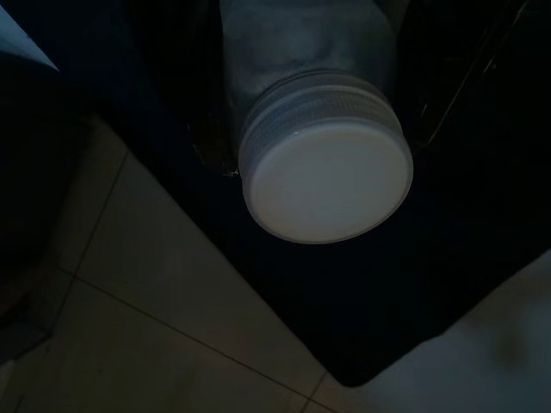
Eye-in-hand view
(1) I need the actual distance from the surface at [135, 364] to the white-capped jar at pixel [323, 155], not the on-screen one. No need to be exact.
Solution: 34 inches
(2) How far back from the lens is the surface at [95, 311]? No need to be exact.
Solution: 31 inches
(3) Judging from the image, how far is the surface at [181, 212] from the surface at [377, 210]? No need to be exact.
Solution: 27 inches
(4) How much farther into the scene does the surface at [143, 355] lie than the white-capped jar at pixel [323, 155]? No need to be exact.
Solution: 28 inches
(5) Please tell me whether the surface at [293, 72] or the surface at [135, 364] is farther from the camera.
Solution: The surface at [135, 364]
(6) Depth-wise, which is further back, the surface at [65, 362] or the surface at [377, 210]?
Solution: The surface at [65, 362]
